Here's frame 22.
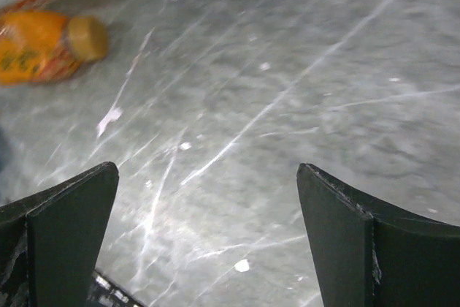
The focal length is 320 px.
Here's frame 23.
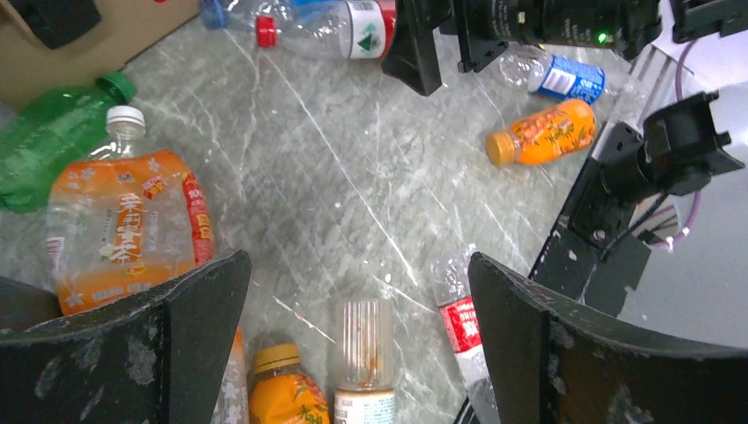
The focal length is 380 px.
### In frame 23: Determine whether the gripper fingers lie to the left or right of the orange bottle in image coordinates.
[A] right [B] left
B

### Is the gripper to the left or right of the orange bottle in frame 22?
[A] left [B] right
B

